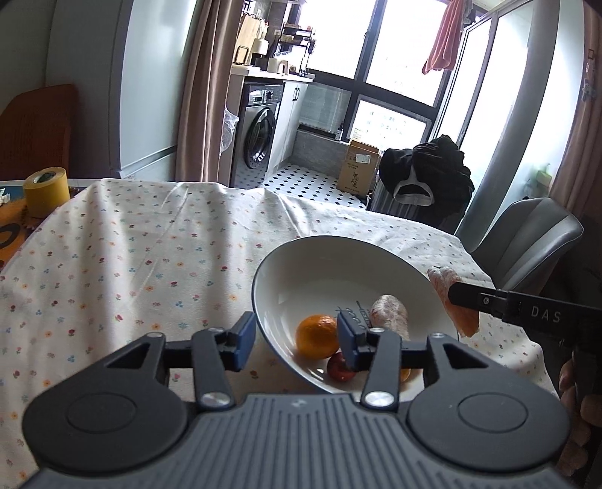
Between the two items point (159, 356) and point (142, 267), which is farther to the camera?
point (142, 267)

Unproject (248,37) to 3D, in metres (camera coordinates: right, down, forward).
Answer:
(-0.277, -1.232, 1.254)

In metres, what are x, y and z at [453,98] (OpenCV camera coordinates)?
(1.326, -1.290, 1.831)

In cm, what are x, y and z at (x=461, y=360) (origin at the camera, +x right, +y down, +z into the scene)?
(5.4, 3.6, 7.5)

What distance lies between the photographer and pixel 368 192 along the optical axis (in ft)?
7.899

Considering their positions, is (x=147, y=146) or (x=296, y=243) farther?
(x=147, y=146)

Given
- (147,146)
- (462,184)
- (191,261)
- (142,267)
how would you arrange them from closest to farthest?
1. (142,267)
2. (191,261)
3. (147,146)
4. (462,184)

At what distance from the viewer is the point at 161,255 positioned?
0.289 m

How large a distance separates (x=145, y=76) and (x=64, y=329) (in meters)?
0.856

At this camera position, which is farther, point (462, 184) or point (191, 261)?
point (462, 184)

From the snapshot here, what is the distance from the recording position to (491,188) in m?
1.037

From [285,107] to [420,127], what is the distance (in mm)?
1364

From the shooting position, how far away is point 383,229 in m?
0.461

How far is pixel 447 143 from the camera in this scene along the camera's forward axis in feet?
3.468

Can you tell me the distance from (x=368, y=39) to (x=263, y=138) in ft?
4.989

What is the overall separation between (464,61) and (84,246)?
2.685 meters

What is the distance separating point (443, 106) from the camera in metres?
2.059

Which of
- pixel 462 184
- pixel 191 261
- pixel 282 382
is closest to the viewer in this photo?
pixel 282 382

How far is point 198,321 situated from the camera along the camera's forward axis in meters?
0.235

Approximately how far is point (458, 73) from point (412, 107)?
60.1cm

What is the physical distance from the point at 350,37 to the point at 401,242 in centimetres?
265.0

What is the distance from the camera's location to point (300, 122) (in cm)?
264.4

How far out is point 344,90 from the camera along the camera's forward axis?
238.6 cm
